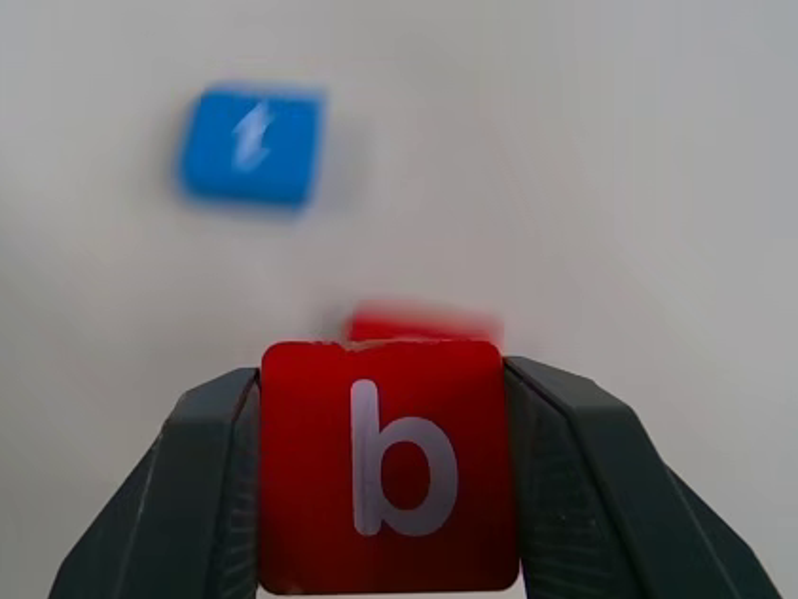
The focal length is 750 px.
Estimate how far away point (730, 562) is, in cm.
6.2
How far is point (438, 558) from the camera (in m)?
0.09
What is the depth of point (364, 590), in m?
0.09
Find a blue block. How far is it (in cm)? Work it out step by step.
Position in the image: (253, 141)
Opposite edges: (186, 139), (316, 152)
Size in the image = √((316 - 186)² + (152 - 139)²) = 131 px
Real size ≈ 3.2 cm
Depth = focal length × real size / size in the image = 750 × 3.2 / 131 = 18.3 cm
